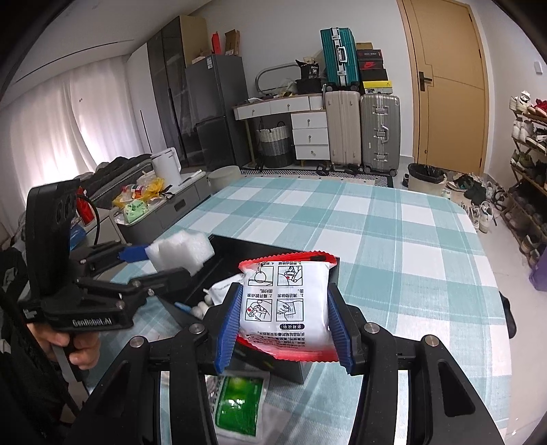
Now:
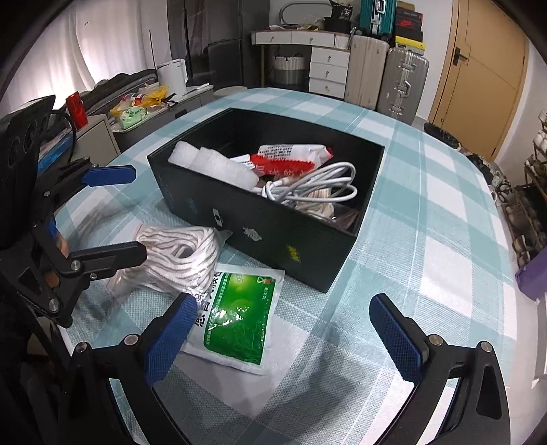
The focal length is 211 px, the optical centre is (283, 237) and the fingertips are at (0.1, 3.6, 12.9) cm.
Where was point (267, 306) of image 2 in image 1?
[257, 398]
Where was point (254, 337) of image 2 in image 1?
[249, 419]
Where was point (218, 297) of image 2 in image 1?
[222, 394]
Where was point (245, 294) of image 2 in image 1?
[241, 390]
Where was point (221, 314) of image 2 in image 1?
[225, 404]
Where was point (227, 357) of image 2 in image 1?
[232, 431]
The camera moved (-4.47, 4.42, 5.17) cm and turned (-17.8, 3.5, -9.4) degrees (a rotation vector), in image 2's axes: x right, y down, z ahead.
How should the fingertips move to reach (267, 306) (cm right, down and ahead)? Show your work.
Match in image 1: (257, 398)
Lens distortion: too large to triangulate
Estimated depth: about 14.2 cm
Right of the camera: about -1.1 cm
Down from the camera: about 4.8 cm
From the fingertips = (right, down, depth) - fingertips = (-1.1, 4.8, 14.2) - (0.1, 3.6, 12.9) = (-1.2, 1.2, 1.3) cm
Would closing now pinch that exact spot? maybe
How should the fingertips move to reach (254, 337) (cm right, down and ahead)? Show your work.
Match in image 1: (249, 419)
Lens distortion: too large to triangulate
Estimated depth: about 12.6 cm
Right of the camera: about -1.9 cm
Down from the camera: about 6.6 cm
From the fingertips = (right, down, depth) - fingertips = (-1.9, 6.6, 12.6) - (0.1, 3.6, 12.9) = (-2.0, 3.0, -0.3) cm
Would closing now pinch that exact spot? no
